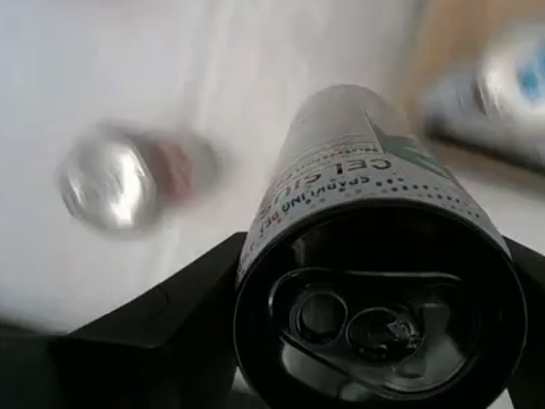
Q: Would the silver can seen at 539,66 have to shift right in the image to move horizontally toward the slim can seen at 380,309?
A. yes
B. no
A: B. no
Q: A box must be placed so both the silver can seen at 539,66 and the slim can seen at 380,309 are to its left in the image. Which one should it sit just beside, the silver can seen at 539,66 or the slim can seen at 380,309?
A. the silver can
B. the slim can
A: A. the silver can
Q: If the camera fired its flash, would the silver can seen at 539,66 catch less of that light than the slim can seen at 380,309?
A. no
B. yes
A: B. yes
